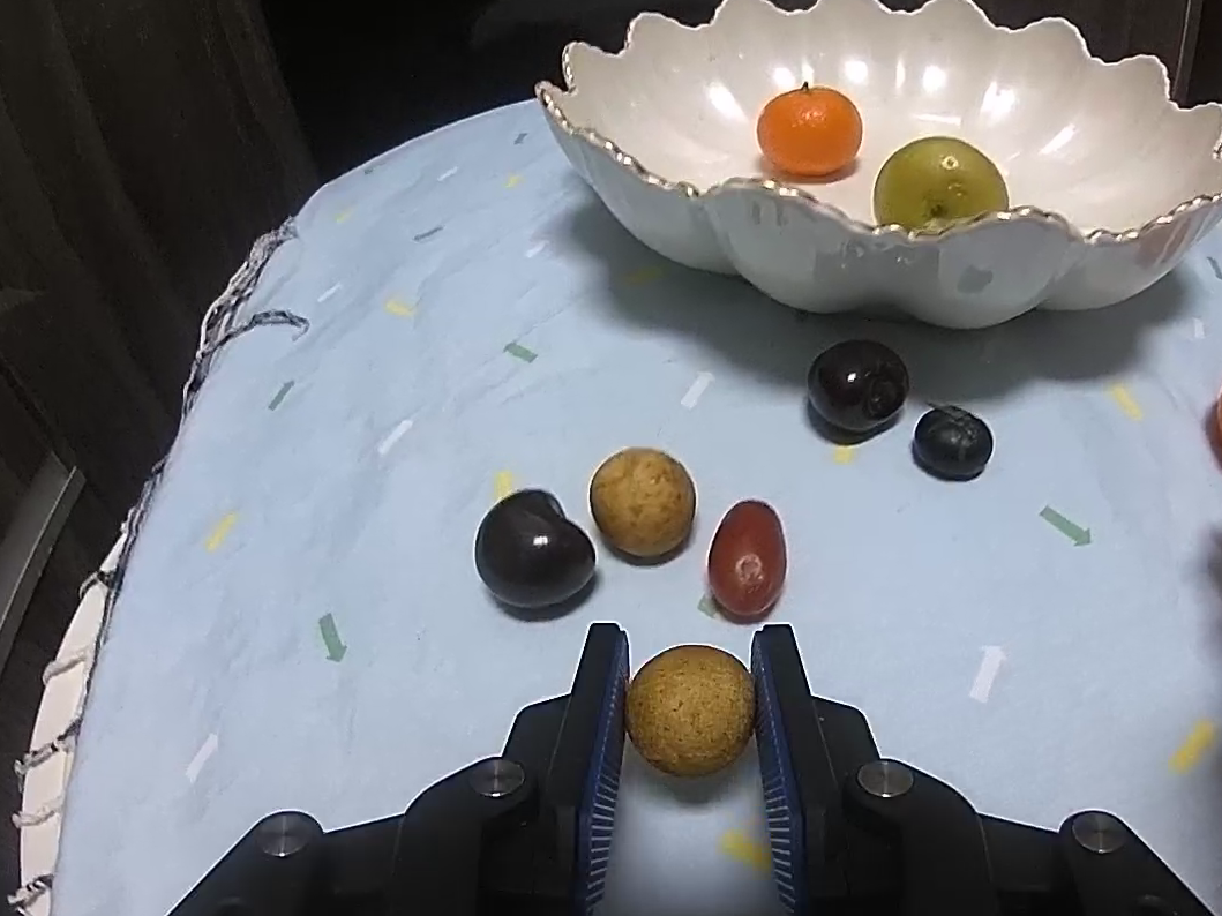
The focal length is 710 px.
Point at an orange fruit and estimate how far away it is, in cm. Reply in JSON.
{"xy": [809, 130], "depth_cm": 27.1}
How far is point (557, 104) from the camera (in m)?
0.23
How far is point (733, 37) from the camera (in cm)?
32.6
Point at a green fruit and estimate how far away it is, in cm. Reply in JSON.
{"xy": [937, 182], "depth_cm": 20.6}
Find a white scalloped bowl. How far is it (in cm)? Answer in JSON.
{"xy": [1116, 178], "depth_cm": 25.5}
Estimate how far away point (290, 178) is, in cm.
58.7
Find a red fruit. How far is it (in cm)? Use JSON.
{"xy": [751, 547], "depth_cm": 15.6}
